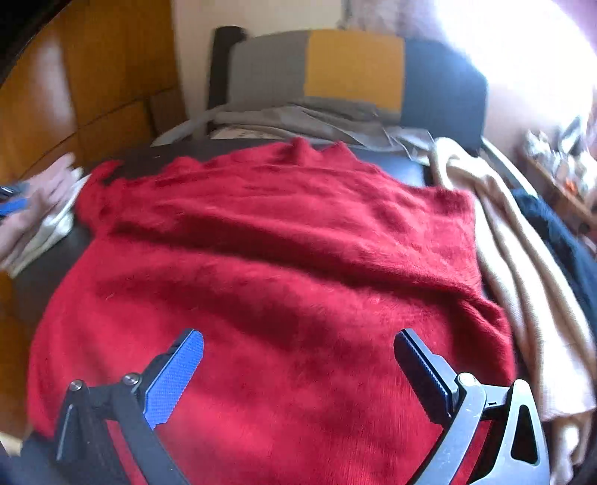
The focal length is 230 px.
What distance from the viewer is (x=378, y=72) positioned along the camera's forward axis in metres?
0.600

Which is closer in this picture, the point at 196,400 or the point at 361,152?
the point at 196,400

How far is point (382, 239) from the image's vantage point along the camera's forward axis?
17.8cm

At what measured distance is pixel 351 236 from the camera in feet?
0.595

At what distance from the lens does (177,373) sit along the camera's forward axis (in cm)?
7.8

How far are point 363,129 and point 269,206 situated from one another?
61.7 centimetres

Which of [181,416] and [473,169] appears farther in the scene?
[473,169]

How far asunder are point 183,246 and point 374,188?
202 millimetres

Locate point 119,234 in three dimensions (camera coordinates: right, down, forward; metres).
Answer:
(-0.214, -0.030, 0.212)

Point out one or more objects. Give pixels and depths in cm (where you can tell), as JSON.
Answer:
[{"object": "dark table", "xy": [45, 276]}, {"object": "fuzzy red sweater", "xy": [284, 254], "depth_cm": 17.8}, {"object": "cream garment", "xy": [515, 284]}, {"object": "wooden wardrobe", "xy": [93, 75]}]

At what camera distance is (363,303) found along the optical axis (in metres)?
0.151

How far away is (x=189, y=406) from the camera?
0.105 m

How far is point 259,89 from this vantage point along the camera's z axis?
2.567 ft

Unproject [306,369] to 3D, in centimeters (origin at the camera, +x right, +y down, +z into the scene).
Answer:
(0.5, 6.7, 12.7)

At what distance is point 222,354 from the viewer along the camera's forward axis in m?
0.134

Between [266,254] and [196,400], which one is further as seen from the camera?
[266,254]

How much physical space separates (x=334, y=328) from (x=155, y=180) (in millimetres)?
308

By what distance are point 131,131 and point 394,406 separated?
143.7 centimetres
